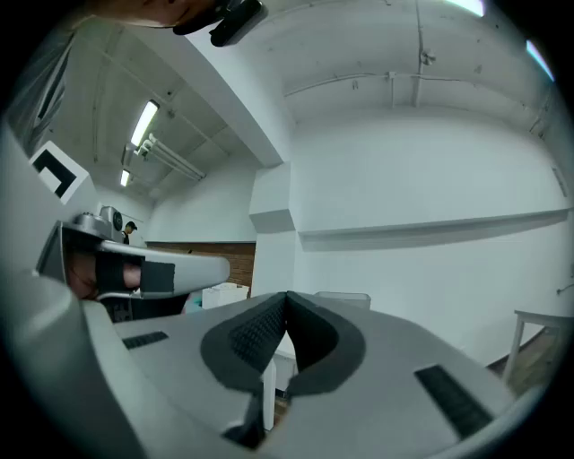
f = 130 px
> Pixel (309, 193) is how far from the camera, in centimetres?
116.4
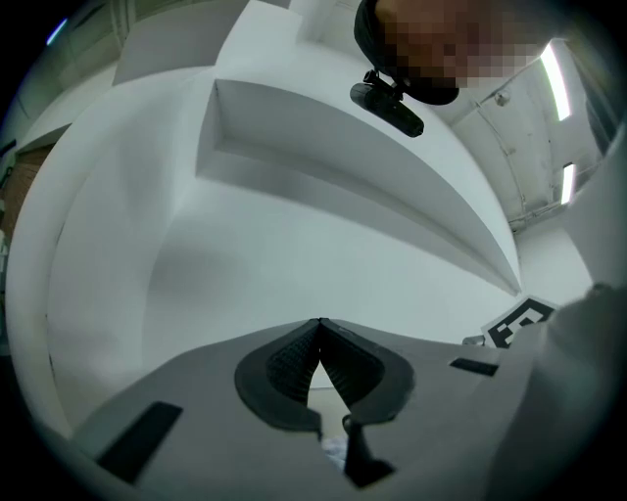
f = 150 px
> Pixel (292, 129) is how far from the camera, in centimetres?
28.2
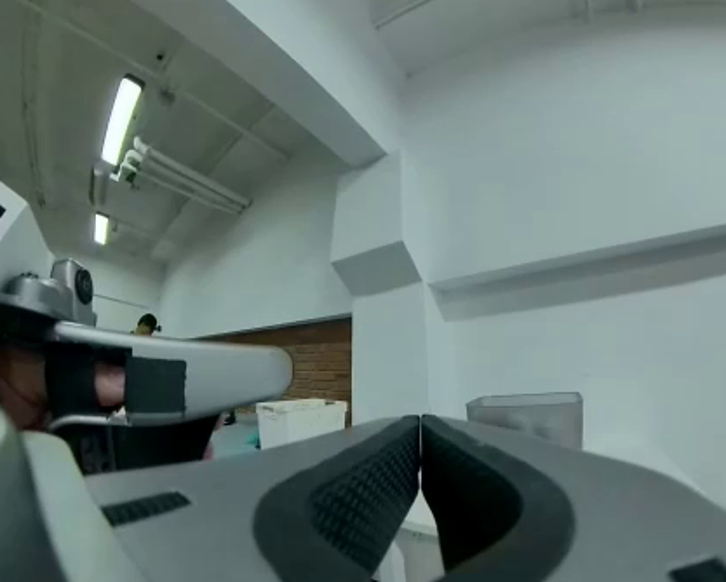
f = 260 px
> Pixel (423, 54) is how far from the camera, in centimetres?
136.3
